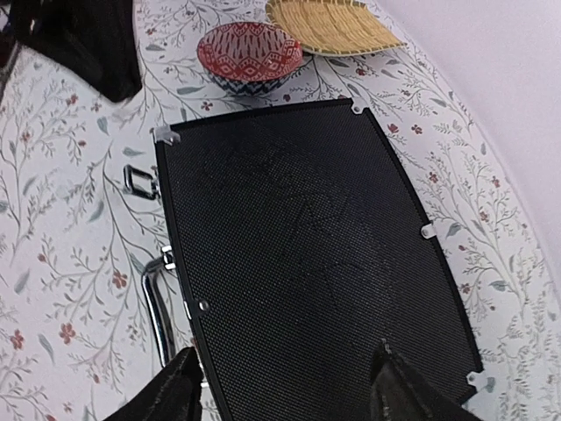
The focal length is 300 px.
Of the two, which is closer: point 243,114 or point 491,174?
point 243,114

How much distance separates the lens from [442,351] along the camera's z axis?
0.187 m

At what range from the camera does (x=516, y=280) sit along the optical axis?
0.970 feet

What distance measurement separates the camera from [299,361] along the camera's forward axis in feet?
0.567

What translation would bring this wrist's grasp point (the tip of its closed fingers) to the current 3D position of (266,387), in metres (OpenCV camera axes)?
(-0.011, 0.058, 0.069)

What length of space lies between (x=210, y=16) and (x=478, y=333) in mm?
575

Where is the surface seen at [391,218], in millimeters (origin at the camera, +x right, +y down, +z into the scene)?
(87, 8, 226)

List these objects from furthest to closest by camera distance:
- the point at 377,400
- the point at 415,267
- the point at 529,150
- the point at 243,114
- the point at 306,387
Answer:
1. the point at 529,150
2. the point at 243,114
3. the point at 415,267
4. the point at 306,387
5. the point at 377,400

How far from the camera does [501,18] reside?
0.999 feet

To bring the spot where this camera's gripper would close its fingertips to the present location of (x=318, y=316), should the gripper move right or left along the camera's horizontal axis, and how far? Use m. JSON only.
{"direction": "right", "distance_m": 0.023}

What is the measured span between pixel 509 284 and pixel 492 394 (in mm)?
137

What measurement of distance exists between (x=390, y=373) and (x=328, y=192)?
16.6 cm

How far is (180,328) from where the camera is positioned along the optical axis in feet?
0.737

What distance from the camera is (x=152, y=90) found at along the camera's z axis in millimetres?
321

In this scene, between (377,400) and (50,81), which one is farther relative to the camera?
(50,81)

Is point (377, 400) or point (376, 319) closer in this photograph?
point (377, 400)

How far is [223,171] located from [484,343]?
0.324m

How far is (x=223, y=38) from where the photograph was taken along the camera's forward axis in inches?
12.56

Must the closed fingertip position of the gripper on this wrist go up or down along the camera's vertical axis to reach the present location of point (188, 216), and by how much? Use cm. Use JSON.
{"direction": "up", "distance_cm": 4.7}

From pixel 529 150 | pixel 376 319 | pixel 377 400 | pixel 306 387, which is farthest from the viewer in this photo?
pixel 529 150

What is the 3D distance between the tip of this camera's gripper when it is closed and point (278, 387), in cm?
9.2

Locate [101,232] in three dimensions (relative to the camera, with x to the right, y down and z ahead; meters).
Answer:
(-0.169, 0.023, 0.244)

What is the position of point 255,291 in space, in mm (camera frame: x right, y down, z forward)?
(-17, 54, 187)

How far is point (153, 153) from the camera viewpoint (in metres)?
0.287

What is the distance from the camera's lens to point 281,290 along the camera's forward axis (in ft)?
0.624

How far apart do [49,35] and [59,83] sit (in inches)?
12.01

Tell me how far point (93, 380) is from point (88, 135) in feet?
0.832
